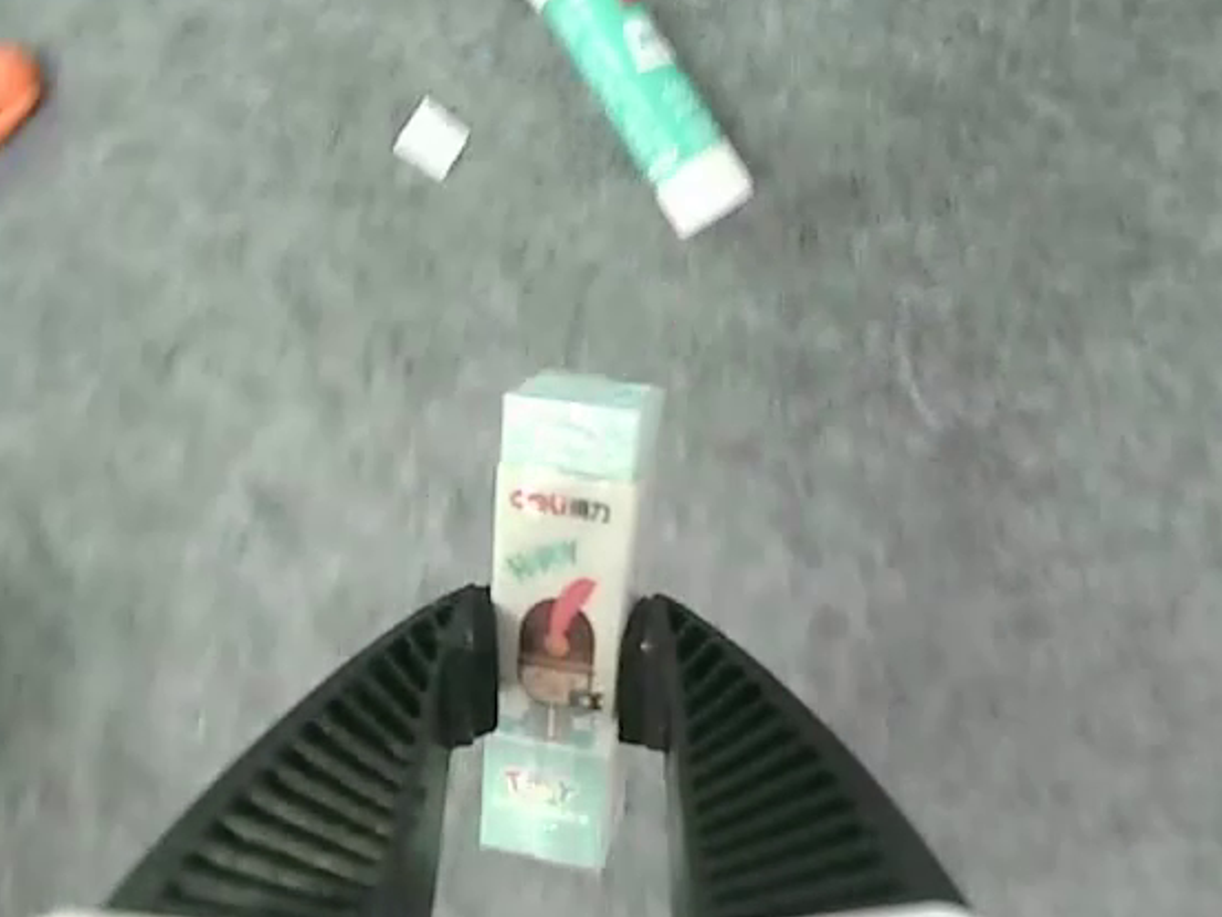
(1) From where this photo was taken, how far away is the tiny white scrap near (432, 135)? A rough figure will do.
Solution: About 24 cm
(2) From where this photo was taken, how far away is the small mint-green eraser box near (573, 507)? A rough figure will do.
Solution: About 12 cm
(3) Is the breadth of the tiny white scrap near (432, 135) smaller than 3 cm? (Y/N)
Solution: Y
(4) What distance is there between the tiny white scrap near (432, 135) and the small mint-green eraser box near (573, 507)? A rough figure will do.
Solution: About 15 cm
